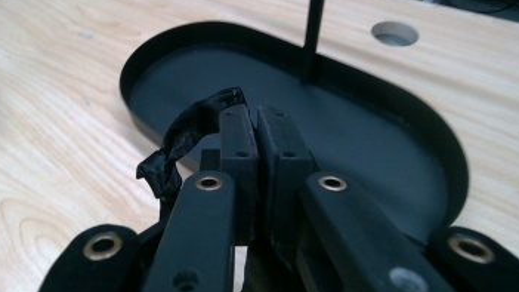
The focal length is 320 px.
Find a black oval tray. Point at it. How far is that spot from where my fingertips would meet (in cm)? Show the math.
Where the fingertips would meet: pixel (251, 140), depth ≈ 11.2 cm
Black oval tray: pixel (379, 140), depth ≈ 26.1 cm
Forward = object depth - fingertip depth = 26.1 - 11.2 = 14.9 cm
Right of the fingertips ≈ 11.6 cm
Down from the fingertips ≈ 0.9 cm
Distance = √(forward² + right² + down²) = √(14.9² + 11.6² + 0.9²) = 18.9 cm
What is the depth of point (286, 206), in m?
0.079
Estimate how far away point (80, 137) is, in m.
0.292
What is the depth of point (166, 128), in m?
0.288
